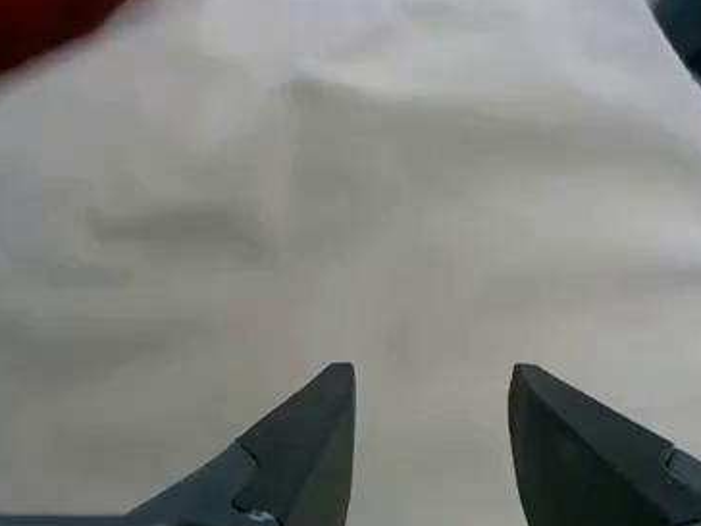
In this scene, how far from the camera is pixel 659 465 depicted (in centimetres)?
6.6

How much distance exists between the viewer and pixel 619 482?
64 millimetres

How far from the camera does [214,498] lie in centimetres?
6.0

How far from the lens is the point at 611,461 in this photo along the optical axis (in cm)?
6.7

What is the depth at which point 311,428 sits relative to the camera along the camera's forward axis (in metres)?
0.077

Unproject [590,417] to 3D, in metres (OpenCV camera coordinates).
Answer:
(0.031, 0.020, 0.080)

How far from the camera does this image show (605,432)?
0.075m

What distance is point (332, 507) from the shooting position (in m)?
0.081

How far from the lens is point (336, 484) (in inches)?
3.28

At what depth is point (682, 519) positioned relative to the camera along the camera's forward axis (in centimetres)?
5.6
